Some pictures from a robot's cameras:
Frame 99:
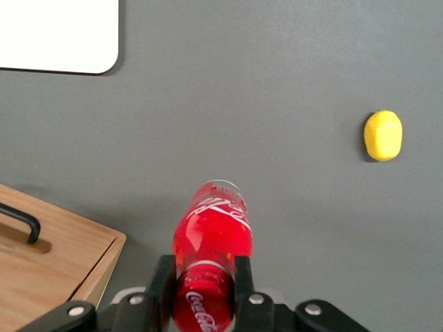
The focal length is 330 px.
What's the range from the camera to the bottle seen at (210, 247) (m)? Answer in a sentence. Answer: The camera sees the bottle seen at (210, 247) at a depth of 0.181 m.
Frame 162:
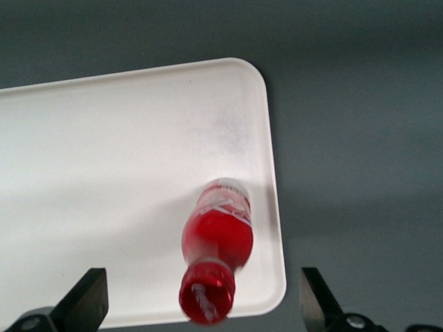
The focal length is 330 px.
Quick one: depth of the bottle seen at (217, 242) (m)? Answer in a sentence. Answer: From the viewpoint of this photo, the bottle seen at (217, 242) is 0.202 m away.
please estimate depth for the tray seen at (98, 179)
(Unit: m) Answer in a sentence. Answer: The estimated depth of the tray seen at (98, 179) from the camera is 0.342 m.
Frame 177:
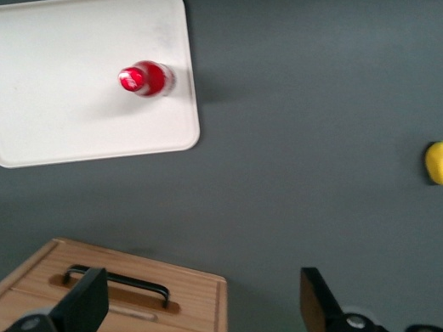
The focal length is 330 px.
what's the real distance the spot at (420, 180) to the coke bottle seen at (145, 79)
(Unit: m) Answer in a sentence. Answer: The straight-line distance between the spot at (420, 180) and the coke bottle seen at (145, 79) is 0.523 m.
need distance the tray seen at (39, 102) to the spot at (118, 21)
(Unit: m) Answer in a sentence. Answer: Going straight from the tray seen at (39, 102) to the spot at (118, 21) covers 0.197 m.
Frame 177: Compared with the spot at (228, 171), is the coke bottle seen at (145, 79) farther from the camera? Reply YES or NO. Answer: NO
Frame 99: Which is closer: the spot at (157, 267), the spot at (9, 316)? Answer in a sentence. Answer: Looking at the spot at (157, 267) and the spot at (9, 316), what sits nearer the lens is the spot at (157, 267).
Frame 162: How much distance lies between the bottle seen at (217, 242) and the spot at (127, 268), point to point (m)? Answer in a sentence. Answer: The distance of the bottle seen at (217, 242) from the spot at (127, 268) is about 0.195 m.
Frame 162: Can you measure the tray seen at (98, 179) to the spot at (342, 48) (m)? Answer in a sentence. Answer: The estimated distance from the spot at (342, 48) to the tray seen at (98, 179) is 0.278 m.
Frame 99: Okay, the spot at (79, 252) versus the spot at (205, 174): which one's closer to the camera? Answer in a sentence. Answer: The spot at (79, 252) and the spot at (205, 174) differ in depth, and the closer of them is the spot at (79, 252).
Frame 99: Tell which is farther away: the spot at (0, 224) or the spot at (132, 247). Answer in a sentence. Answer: As for the spot at (0, 224) and the spot at (132, 247), the farther away is the spot at (132, 247).
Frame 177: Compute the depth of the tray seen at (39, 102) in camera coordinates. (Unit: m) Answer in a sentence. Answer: From where the picture was taken, the tray seen at (39, 102) is about 0.563 m away.
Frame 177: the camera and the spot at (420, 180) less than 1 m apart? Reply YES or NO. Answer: YES
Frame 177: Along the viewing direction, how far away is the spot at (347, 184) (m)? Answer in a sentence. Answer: The depth of the spot at (347, 184) is 0.603 m.
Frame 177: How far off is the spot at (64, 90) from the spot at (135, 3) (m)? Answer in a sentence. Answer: The Euclidean distance from the spot at (135, 3) to the spot at (64, 90) measures 0.190 m.
